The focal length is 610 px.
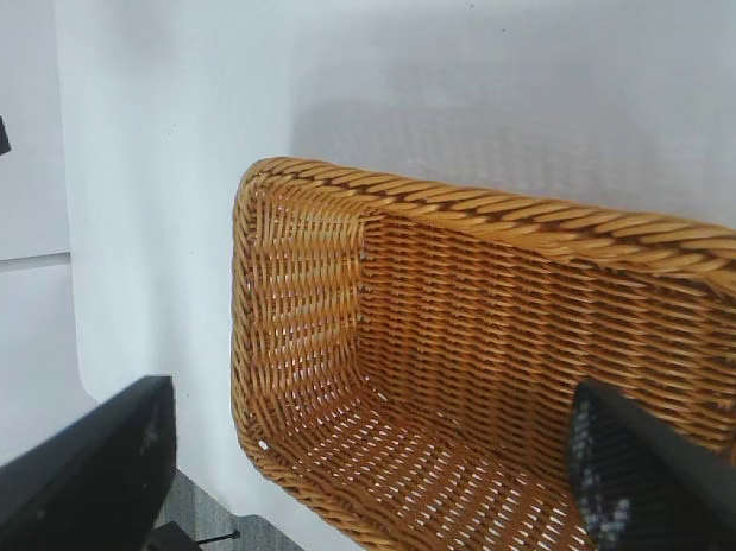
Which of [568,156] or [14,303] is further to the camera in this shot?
[14,303]

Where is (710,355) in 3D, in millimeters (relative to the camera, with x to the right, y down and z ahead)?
(143, 33, 256)

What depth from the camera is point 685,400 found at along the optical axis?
10.34 inches

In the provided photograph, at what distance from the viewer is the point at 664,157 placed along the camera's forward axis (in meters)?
0.263

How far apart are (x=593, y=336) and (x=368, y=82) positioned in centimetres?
19.8

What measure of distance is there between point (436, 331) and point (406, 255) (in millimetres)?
48

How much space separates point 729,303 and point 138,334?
1.762 feet

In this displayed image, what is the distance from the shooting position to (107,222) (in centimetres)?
63.3

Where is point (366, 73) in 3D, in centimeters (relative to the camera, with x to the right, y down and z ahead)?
(-0.1, -12.3, 36.9)

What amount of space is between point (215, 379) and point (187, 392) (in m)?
0.054

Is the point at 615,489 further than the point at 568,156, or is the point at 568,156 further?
the point at 568,156

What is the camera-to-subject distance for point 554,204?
212 mm

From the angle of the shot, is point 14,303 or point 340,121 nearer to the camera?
point 340,121

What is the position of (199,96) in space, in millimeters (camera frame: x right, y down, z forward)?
(-136, -144, 491)

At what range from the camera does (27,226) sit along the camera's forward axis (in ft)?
2.317

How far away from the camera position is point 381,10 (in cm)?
35.6

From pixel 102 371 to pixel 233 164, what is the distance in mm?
366

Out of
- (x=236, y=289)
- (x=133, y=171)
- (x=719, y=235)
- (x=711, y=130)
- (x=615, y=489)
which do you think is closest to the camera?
(x=615, y=489)

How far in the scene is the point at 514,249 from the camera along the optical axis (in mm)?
308

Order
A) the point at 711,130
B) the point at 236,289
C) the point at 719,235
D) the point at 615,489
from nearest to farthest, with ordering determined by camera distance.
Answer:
the point at 615,489, the point at 719,235, the point at 711,130, the point at 236,289

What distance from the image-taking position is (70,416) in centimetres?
82.5

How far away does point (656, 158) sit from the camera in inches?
10.43

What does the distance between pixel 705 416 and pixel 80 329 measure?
0.672m
